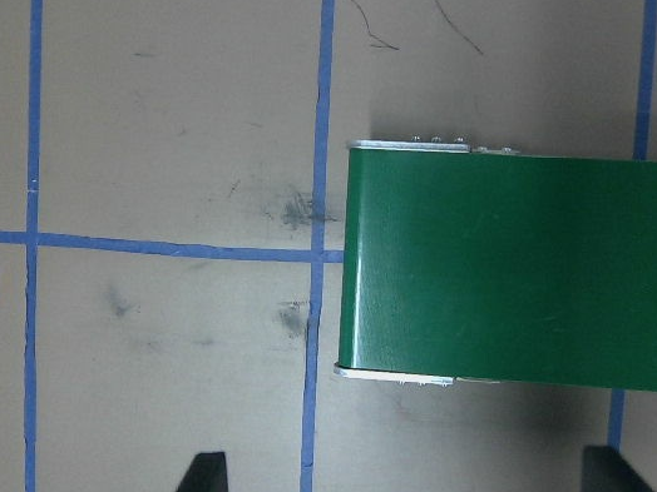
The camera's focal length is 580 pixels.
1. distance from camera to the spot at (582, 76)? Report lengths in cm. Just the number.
43
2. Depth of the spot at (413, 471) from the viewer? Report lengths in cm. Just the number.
47
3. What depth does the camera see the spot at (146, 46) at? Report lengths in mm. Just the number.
476
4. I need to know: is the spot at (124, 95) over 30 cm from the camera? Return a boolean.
true
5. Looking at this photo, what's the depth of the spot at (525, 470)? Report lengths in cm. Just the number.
45
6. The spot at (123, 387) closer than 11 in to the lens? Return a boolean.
false
